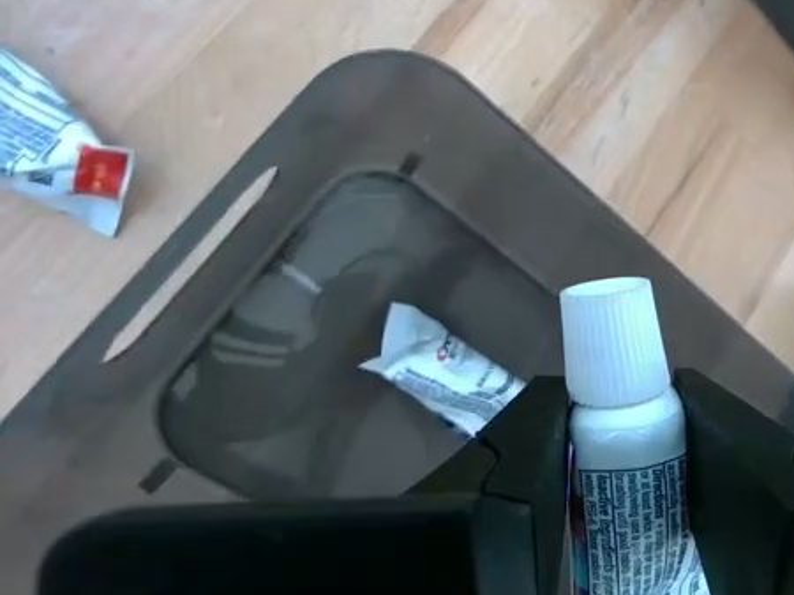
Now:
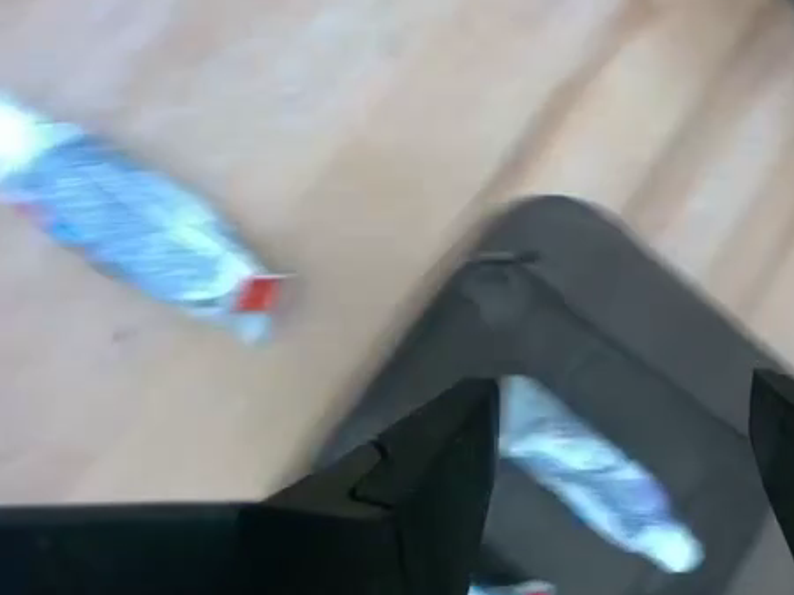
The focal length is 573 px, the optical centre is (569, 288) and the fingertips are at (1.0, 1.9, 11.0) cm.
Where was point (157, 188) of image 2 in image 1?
out of view
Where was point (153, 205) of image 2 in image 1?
out of view
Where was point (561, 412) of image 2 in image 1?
[443, 334]
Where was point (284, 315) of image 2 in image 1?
[137, 207]
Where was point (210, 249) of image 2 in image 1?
[40, 119]
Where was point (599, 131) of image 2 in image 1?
[500, 42]
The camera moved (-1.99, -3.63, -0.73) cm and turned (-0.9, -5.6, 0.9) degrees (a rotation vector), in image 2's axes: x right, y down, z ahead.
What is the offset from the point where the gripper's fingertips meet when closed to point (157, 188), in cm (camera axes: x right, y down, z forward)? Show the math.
Same point in image 1: out of view, so can't triangulate
Depth by eye ≈ 17.2 cm
Right of the camera ≈ -12.5 cm
Down from the camera ≈ -3.1 cm
From the fingertips = (right, down, depth) − fingertips = (-12.5, -3.1, 17.2) − (1.0, 1.9, 11.0) = (-13.5, -5.0, 6.2) cm
Between the fingers? no
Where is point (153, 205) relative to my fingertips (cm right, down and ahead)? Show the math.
Same point in image 1: out of view, so can't triangulate
Depth by eye ≈ 17.2 cm
Right of the camera ≈ -12.7 cm
Down from the camera ≈ -2.5 cm
From the fingertips = (right, down, depth) − fingertips = (-12.7, -2.5, 17.2) − (1.0, 1.9, 11.0) = (-13.7, -4.4, 6.2) cm
Between the fingers? no
